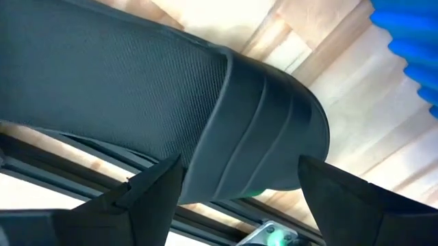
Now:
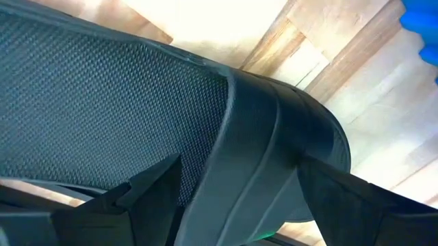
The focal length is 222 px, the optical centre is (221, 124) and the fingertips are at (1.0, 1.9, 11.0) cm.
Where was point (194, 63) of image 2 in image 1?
[201, 45]
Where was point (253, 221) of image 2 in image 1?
[246, 175]
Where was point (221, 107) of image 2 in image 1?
[220, 80]
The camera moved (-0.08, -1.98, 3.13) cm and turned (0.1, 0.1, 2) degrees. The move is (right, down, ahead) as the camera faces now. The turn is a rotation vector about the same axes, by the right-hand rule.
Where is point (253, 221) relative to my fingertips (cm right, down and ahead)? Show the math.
Same point in image 1: (246, 175)
Lens distortion: small
With the camera's turn undone = (246, 175) rotated by (-0.1, -0.1, -2) degrees = (247, 175)
Parallax in y = 175 - 221 = -46 px
Pixels from centre = 175 - 124 = 51 px
Depth = (focal length × move down - pixels from centre × move ahead) / parallax = (222 × (-1.98) - 51 × 3.13) / (-46) = (-439.56 - 159.63) / (-46) = -599.19 / (-46) = 13.0 cm
Right of the camera = (x - centre x) × depth / focal length = (253 - 221) × 13.0 / 222 = 1.9 cm
Down from the camera = (y - centre y) × depth / focal length = (221 - 124) × 13.0 / 222 = 5.7 cm
Offset = (right, down, depth) - fingertips = (1.9, 5.7, 13.0) - (1.0, 1.9, 11.0) = (0.9, 3.8, 2.0) cm
If I closed now, would that point be between the fingertips? no
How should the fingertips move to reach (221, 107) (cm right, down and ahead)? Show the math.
Same point in image 1: (220, 80)
Lens distortion: small
With the camera's turn undone = (220, 80) rotated by (-0.1, -0.1, -2) degrees = (218, 80)
Parallax in y = 80 - 107 = -27 px
Pixels from centre = 80 - 124 = -44 px
Depth = (focal length × move down - pixels from centre × move ahead) / parallax = (222 × (-1.98) - (-44) × 3.13) / (-27) = (-439.56 - (-137.72)) / (-27) = -301.84 / (-27) = 11.2 cm
Right of the camera = (x - centre x) × depth / focal length = (221 - 221) × 11.2 / 222 = 0.0 cm
Down from the camera = (y - centre y) × depth / focal length = (107 - 124) × 11.2 / 222 = -0.9 cm
Offset = (right, down, depth) - fingertips = (0.0, -0.9, 11.2) - (1.0, 1.9, 11.0) = (-1.0, -2.8, 0.2) cm
If I closed now, would that point be between the fingertips? no
